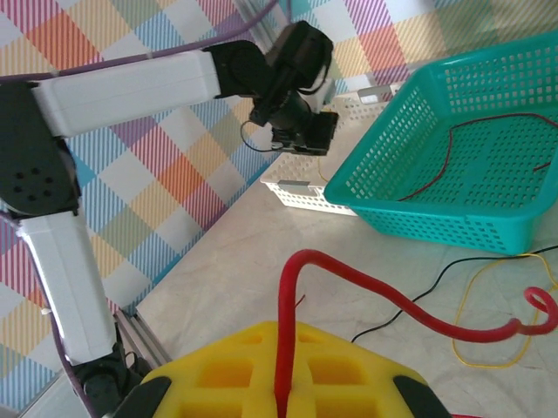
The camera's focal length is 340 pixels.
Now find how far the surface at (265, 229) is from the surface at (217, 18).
53.4 centimetres
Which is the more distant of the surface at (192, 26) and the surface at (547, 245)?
the surface at (192, 26)
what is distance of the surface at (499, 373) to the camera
31.1 centimetres
